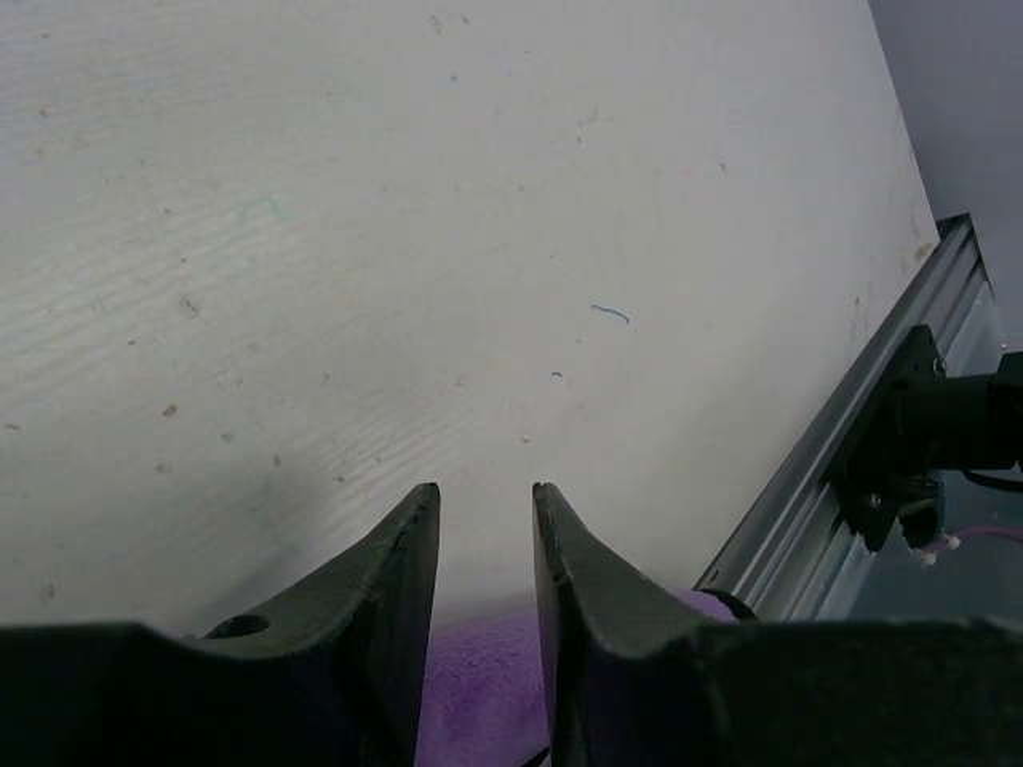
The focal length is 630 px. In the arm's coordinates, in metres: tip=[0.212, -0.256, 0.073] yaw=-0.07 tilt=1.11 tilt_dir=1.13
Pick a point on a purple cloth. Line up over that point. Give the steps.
Purple cloth: pixel (485, 715)
Going straight down, the gripper lands at: (373, 487)
Offset right in the image ≈ 0.029 m
Offset up in the image ≈ -0.069 m
Image right, in the arm's axes = (cos(yaw), sin(yaw)) = (cos(-0.07), sin(-0.07)) = (0.998, -0.070)
Image up, in the arm's axes = (-sin(yaw), cos(yaw)) = (0.070, 0.998)
Move = offset right × image right + offset up × image up = 0.029 × (0.998, -0.070) + (-0.069) × (0.070, 0.998) = (0.024, -0.071) m
Target = tip + move = (0.212, -0.256) + (0.024, -0.071) = (0.236, -0.327) m
Length of the move = √(0.024² + (-0.071)²) = 0.075 m
Lined up already (within 0.02 m)? 0.075 ≥ 0.02, so no
